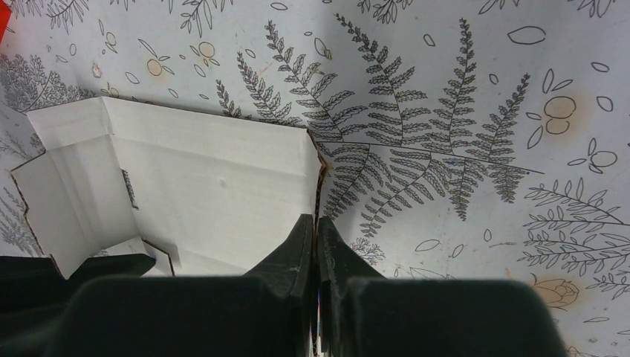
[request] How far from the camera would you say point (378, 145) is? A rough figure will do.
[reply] 14 cm
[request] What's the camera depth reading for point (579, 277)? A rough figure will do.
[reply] 13 cm
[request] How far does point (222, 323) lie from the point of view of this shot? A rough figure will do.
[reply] 3 cm
